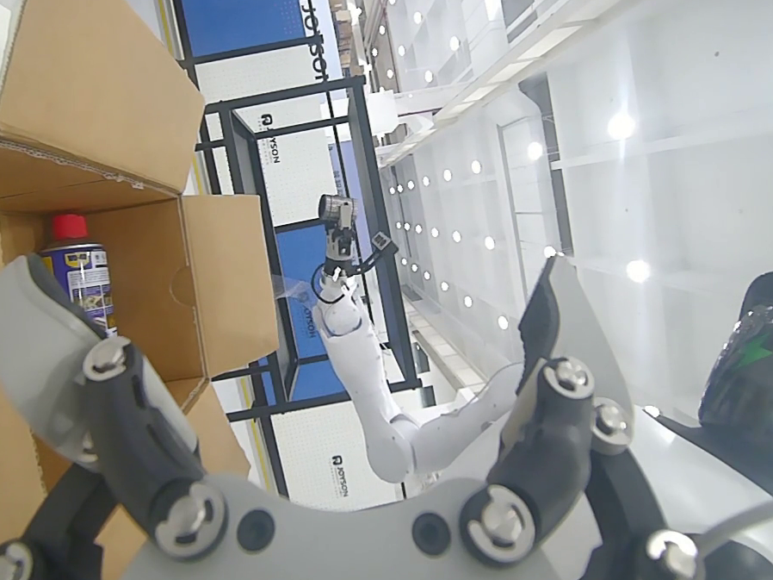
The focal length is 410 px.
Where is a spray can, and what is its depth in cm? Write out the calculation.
Pixel: (76, 260)
Endpoints: (51, 220), (114, 317)
Apparent span = sqrt((114 - 51)^2 + (317 - 220)^2) = 116 px
Physical span: about 12.6 cm
Distance from the camera = focal length * physical span / apparent span = 410 * 12.6 / 116 = 44.5 cm
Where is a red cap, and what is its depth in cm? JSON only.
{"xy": [64, 225], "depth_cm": 43.5}
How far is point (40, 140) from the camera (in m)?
0.234
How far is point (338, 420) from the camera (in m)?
3.361
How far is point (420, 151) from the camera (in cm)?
648.0
